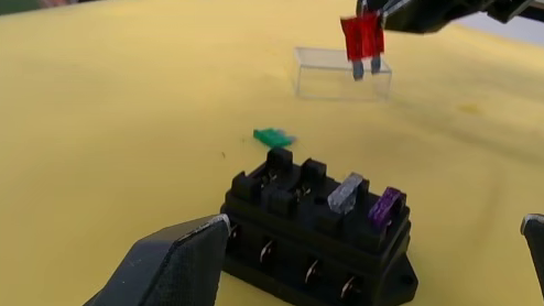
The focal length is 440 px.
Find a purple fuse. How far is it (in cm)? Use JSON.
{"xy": [384, 207], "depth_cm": 14.6}
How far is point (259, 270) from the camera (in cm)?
15.6
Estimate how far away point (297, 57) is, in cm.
29.7
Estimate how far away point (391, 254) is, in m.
0.151
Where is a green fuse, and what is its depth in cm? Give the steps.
Location: (273, 135)
Opposite edges: (256, 138), (295, 138)
Apparent size = 295 - 256 = 39 px
Actual size ≈ 2.2 cm
Distance from the camera = focal length · actual size / apparent size = 440 · 2.2 / 39 = 24.8 cm
